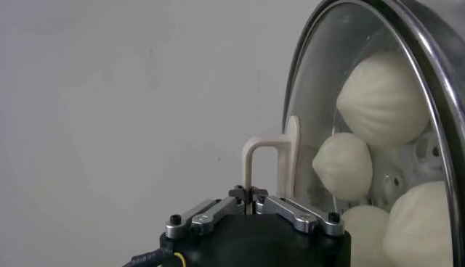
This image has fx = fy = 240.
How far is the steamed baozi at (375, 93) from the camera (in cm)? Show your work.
Real size ~ 7.3 cm
Endpoints: (359, 62), (402, 143)
Size in pixels = sqrt((402 - 359)**2 + (143 - 62)**2) = 92 px
Distance from the camera = focal length * real size / size in pixels = 240 * 7.3 / 92 = 19.0 cm
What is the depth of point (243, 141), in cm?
52.1
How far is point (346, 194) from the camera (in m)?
0.255
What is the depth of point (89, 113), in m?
0.512
